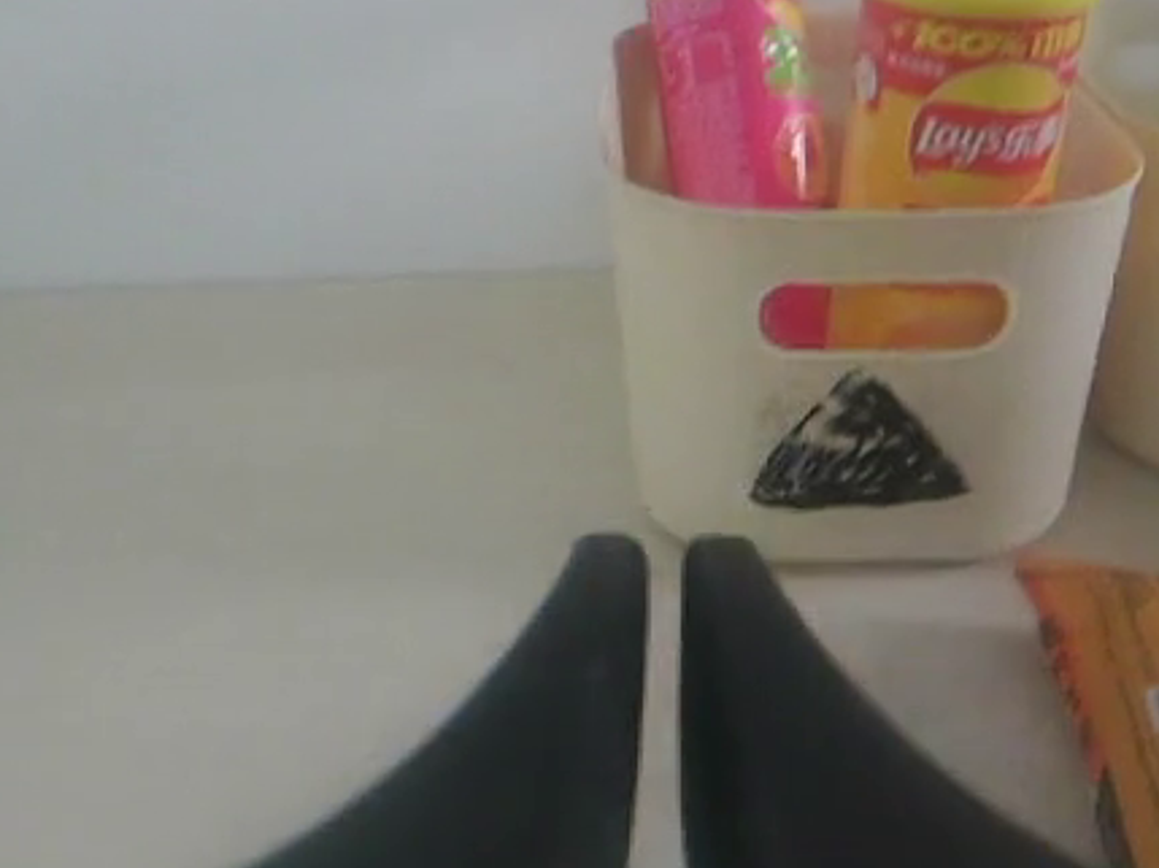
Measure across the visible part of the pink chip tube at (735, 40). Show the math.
Real span ≈ 6.1 cm
Edge pixels: (659, 52), (803, 31)
Span in the image = √((803 − 659)² + (52 − 31)²) = 146 px
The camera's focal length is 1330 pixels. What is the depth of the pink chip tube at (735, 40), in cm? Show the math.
Depth = focal length × real span ÷ span in the image = 1330 × 6.1 ÷ 146 = 55.6 cm
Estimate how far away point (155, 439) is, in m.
0.565
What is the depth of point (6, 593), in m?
0.475
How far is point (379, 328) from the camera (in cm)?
65.4
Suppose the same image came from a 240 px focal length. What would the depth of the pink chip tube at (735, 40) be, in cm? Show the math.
Depth = focal length × real span ÷ span in the image = 240 × 6.1 ÷ 146 = 10.0 cm
